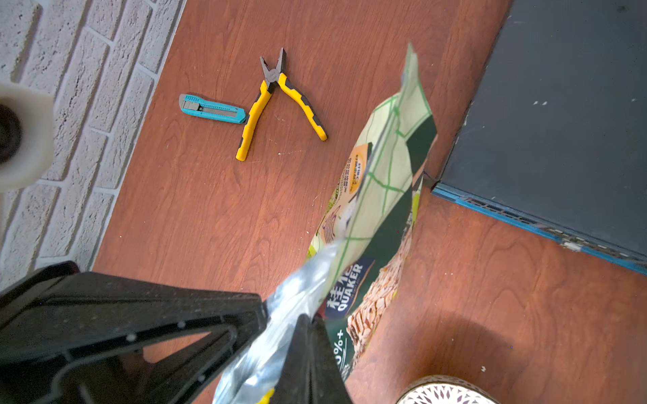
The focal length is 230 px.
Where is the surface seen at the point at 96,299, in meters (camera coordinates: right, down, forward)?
(-0.083, 0.033, 0.079)

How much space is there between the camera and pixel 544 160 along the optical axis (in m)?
0.21

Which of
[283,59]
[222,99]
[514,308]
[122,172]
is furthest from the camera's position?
[122,172]

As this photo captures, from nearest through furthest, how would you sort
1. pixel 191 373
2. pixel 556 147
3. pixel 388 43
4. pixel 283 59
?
pixel 191 373 < pixel 556 147 < pixel 388 43 < pixel 283 59

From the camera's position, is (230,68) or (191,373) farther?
(230,68)

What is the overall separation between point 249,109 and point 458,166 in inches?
12.68

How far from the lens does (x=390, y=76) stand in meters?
0.32

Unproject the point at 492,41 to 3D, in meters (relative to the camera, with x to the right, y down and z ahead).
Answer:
(0.203, -0.181, 0.283)

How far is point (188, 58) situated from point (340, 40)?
322 mm

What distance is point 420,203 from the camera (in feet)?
0.92

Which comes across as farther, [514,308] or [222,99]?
[222,99]

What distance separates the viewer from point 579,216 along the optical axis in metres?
0.20

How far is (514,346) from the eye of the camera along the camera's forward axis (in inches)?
9.38

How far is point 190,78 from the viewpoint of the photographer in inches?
17.32

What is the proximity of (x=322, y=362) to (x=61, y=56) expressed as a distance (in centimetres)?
62.6

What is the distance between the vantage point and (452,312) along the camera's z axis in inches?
10.13

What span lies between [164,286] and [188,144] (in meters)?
0.40

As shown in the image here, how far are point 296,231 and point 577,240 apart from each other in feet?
0.94

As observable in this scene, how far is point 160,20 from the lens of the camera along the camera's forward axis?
0.50m

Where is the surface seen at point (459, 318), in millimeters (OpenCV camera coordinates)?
(145, 117, 255)

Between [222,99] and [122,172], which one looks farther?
[122,172]

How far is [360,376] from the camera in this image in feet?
0.90

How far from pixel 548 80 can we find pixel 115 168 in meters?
0.74
